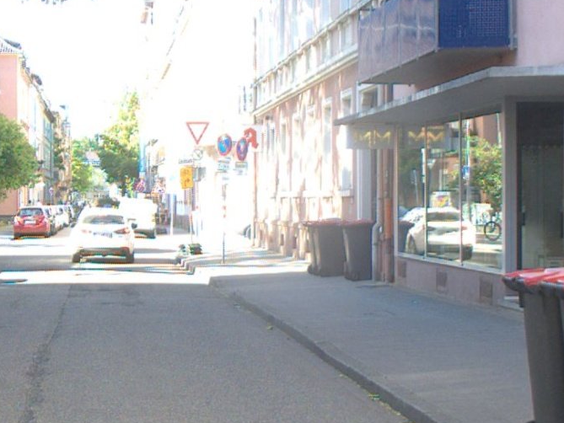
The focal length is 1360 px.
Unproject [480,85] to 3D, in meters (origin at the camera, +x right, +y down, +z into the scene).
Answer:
(2.23, -1.36, 15.68)

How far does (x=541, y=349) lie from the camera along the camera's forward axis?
26.1ft

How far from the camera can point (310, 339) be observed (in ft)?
50.6

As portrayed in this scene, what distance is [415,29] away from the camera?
60.5 ft

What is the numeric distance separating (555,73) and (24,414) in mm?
7302

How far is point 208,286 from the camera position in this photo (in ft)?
91.1

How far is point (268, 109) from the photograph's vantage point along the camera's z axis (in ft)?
136

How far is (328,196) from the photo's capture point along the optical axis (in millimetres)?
31058

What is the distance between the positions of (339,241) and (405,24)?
9036 mm

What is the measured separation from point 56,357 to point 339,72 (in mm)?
16564

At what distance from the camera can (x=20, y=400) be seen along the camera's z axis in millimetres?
10911

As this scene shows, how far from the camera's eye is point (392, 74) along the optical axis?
20522 mm

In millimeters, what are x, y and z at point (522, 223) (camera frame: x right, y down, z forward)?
(3037, 148, 17726)

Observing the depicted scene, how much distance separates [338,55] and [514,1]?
42.7ft

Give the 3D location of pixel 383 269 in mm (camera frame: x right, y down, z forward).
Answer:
(1807, 988, 24823)

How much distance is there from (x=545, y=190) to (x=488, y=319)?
2997mm

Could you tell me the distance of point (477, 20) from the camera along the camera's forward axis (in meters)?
17.0
